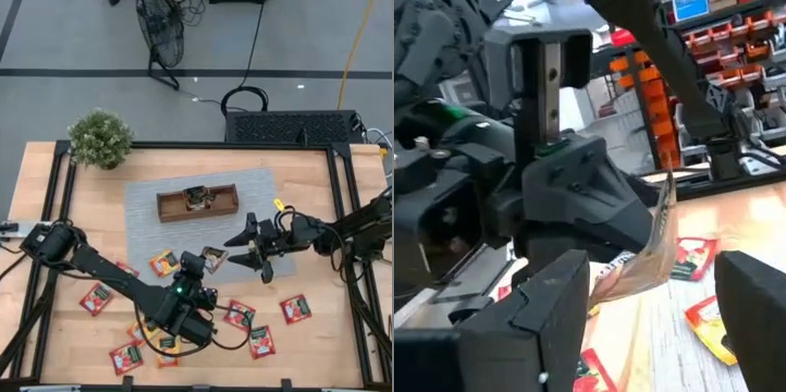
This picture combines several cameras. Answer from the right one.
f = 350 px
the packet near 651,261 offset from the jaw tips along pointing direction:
0.038 meters
